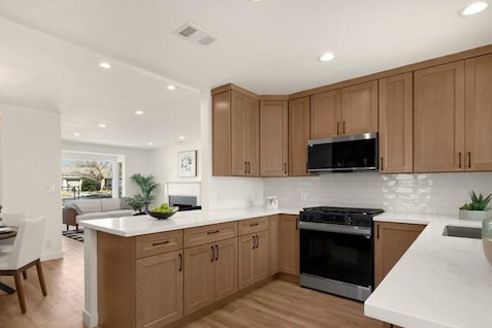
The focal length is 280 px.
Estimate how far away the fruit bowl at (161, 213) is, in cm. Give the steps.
Edge pixels: (147, 213), (178, 210)
Actual size ≈ 29.0 cm
Size in the image = √((178 − 147)² + (213 − 210)²) = 31 px
Distance from the camera = focal length × actual size ÷ size in the image = 280 × 29.0 ÷ 31 = 261.9 cm
